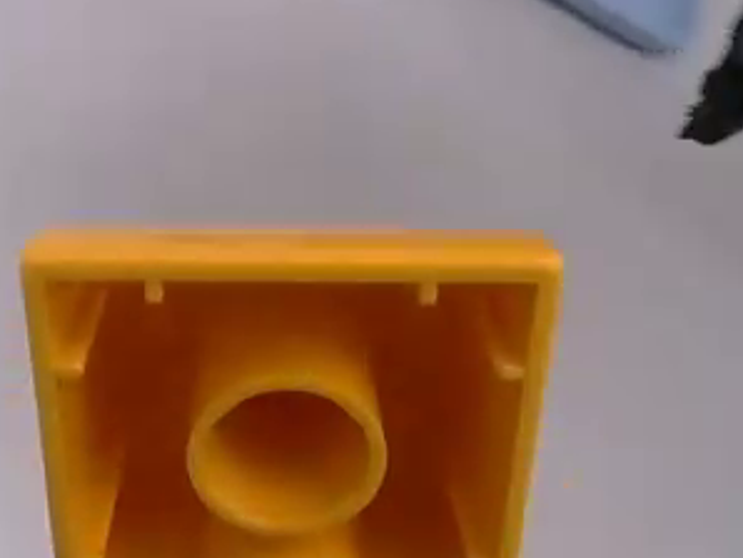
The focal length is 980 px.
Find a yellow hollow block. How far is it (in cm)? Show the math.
Position in the image: (290, 417)
Endpoints: (56, 539), (519, 539)
Apparent size = 519 - 56 = 463 px
Physical size ~ 3.1 cm
Distance = focal length * physical size / apparent size = 980 * 3.1 / 463 = 6.6 cm
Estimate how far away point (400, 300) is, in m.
0.07
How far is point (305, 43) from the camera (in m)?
0.41
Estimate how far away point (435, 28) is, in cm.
45.3
